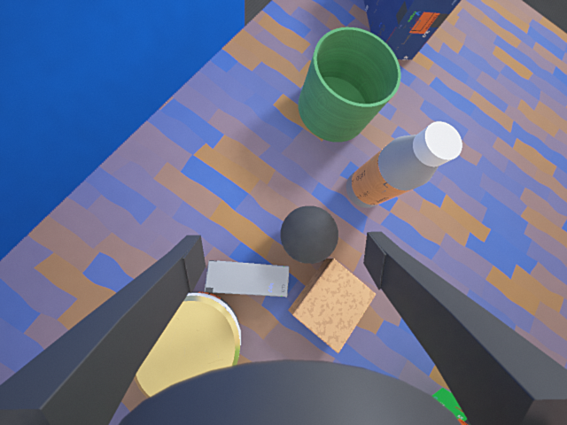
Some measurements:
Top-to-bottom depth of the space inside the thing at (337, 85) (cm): 6.4 cm
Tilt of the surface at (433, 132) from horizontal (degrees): 0°
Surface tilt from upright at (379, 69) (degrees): 0°
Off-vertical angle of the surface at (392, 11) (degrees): 0°
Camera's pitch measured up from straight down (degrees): 15°
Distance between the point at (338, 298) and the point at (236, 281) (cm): 9.9 cm
